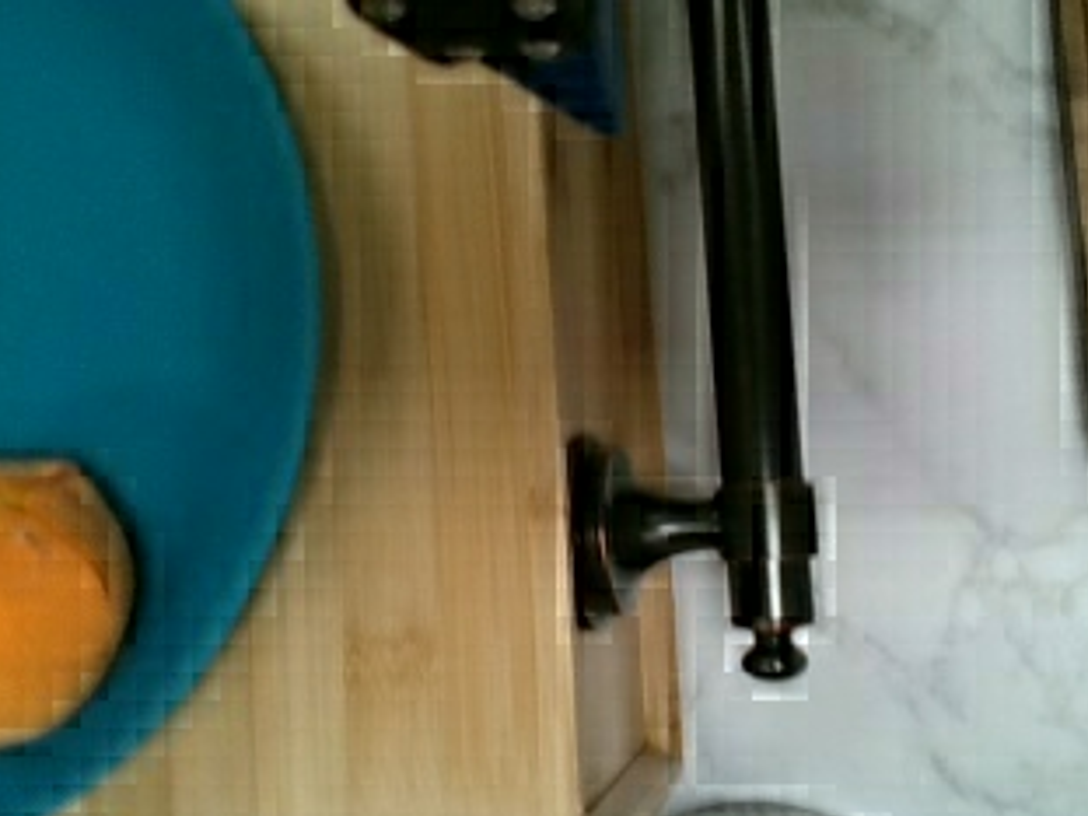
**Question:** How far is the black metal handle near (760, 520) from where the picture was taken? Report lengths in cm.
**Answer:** approximately 26.3 cm

